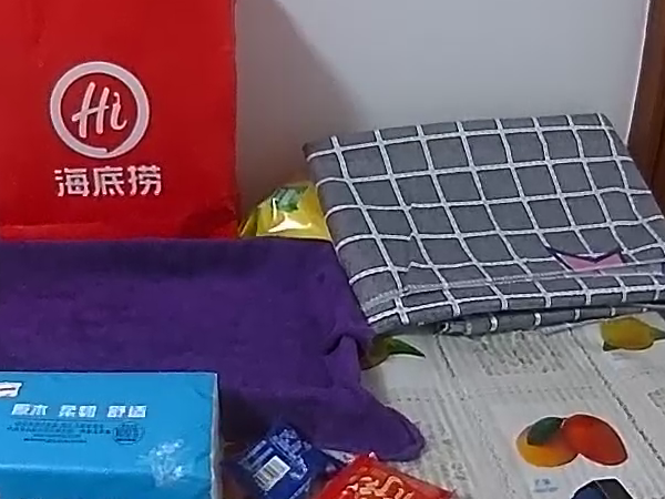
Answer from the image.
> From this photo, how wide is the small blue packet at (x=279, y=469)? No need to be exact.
5 centimeters
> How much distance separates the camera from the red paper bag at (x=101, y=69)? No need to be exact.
52 centimeters
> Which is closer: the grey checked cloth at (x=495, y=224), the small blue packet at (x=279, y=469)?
the small blue packet
